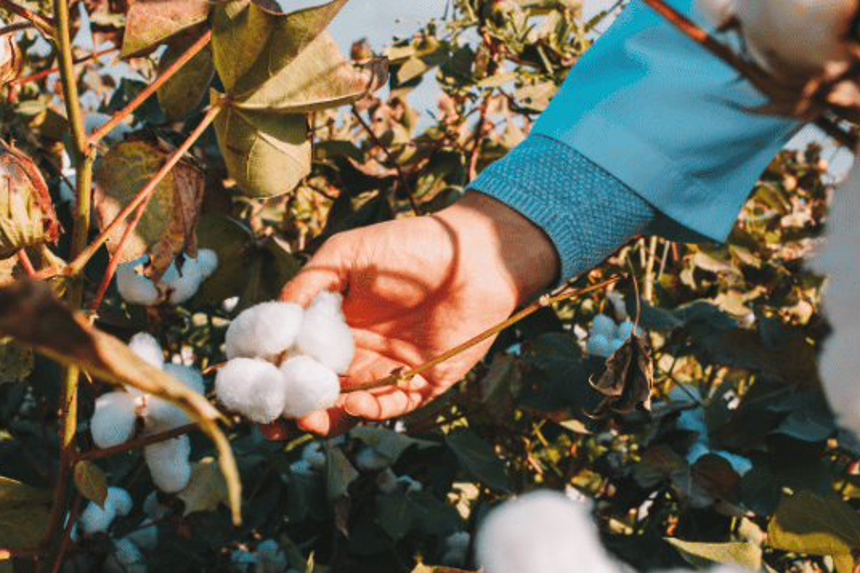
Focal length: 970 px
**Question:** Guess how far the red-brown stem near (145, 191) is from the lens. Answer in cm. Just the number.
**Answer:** 39.8

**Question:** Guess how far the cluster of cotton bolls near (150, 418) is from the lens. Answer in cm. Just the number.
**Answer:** 47.8

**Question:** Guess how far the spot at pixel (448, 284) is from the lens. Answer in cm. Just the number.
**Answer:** 60.8

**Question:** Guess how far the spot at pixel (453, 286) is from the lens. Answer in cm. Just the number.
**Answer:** 60.9

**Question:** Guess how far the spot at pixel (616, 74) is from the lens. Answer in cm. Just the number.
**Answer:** 62.6

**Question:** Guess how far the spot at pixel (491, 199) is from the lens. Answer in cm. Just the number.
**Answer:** 64.3

